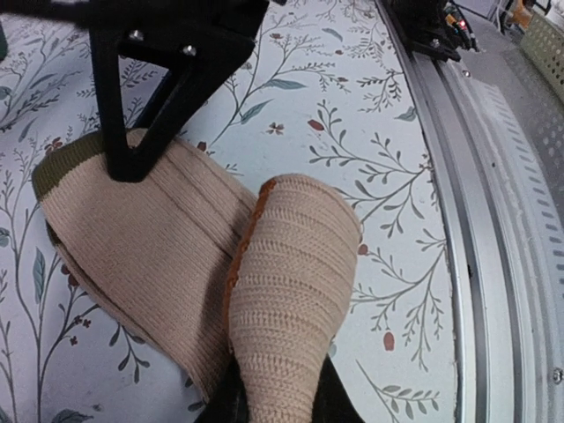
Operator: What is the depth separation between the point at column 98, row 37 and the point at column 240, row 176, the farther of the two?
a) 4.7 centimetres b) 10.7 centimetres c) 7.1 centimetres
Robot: c
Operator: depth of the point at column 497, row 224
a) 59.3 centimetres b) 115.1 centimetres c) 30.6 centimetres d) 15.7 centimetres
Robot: d
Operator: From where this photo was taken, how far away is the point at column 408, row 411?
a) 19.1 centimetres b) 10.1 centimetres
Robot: b
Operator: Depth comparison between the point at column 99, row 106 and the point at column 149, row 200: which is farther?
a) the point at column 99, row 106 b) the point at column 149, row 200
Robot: b
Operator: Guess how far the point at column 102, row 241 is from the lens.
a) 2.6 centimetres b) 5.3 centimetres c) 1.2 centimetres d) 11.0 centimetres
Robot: d
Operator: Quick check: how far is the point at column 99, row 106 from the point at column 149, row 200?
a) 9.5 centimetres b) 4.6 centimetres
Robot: b
